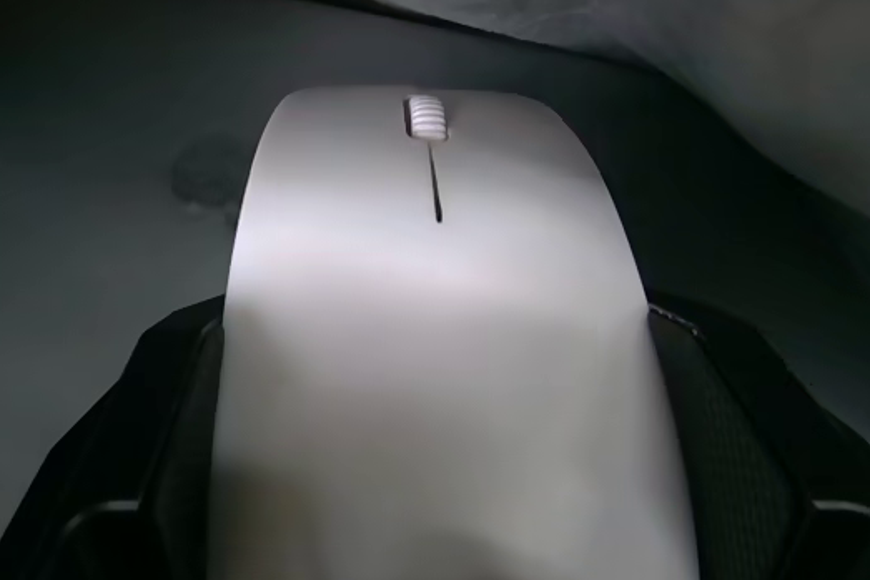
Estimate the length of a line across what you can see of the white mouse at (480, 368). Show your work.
True size ≈ 5.3 cm
Edge pixels: (223, 368), (657, 368)
Size in pixels = 657 − 223 = 434 px
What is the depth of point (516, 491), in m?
0.072
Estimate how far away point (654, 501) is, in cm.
7.3
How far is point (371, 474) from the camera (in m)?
0.072
